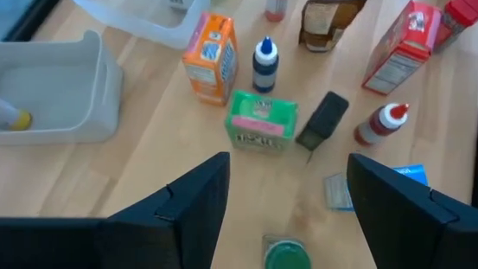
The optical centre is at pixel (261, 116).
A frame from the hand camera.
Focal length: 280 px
Q1. Find the green packet in the camera frame (x right, y up, z backward) and report its coordinates in cm.
A1. (0.0, -0.1, -28.6)

Q2. If the gripper had to move its fingertip point to the yellow-capped bottle, what x, y, z displacement in cm along the camera axes (x right, y up, z backward) would that be?
A2. (-34.3, 1.8, -24.9)

Q3. Relative to the camera, what is the 3D location of the green-lidded jar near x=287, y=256? Give three values in cm along the axes x right, y up, z backward.
A3. (2.4, -13.1, -26.0)

